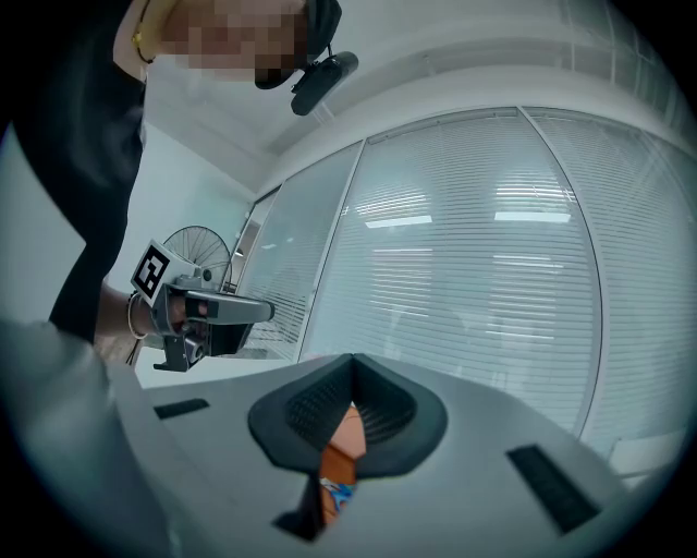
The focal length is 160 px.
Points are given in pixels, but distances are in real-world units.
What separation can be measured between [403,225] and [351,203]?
378mm

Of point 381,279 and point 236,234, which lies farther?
point 236,234

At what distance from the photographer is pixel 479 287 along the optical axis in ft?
1.426

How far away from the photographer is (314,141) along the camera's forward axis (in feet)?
5.627

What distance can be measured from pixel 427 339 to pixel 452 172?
708mm

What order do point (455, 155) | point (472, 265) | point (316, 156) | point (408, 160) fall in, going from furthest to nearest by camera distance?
point (316, 156)
point (408, 160)
point (455, 155)
point (472, 265)

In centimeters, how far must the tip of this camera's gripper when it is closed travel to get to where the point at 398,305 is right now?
50.0

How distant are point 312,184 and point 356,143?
50.0cm

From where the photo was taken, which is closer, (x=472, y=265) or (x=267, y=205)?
(x=472, y=265)

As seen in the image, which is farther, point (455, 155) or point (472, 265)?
point (455, 155)

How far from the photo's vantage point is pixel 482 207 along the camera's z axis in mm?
485

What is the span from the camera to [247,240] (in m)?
2.202

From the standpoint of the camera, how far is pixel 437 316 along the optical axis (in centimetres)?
48.7

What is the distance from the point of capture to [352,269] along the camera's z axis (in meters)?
0.737

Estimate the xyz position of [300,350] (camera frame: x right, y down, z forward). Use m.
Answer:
(-0.247, 0.343, 0.725)

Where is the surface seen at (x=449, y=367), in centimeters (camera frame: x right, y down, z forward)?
(29.1, 26.9, 41.6)

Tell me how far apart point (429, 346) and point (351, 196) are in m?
0.859

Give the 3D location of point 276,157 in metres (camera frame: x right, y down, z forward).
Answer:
(-1.439, -2.284, 2.546)

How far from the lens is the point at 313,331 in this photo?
743 mm

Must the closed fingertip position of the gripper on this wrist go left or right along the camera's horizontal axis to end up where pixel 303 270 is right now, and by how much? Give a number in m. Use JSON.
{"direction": "left", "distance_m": 0.275}

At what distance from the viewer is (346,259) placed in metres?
0.774

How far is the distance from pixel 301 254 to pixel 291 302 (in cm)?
30.3

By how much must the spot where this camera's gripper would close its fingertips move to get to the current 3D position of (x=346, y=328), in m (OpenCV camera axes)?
(-0.014, 0.154, 0.551)

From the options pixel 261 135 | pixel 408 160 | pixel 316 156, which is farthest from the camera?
pixel 261 135

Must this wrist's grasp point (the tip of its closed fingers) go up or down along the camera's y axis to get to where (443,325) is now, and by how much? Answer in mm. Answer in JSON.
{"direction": "down", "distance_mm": 95}

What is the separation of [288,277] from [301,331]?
0.394 m

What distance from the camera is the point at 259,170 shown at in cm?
240.8
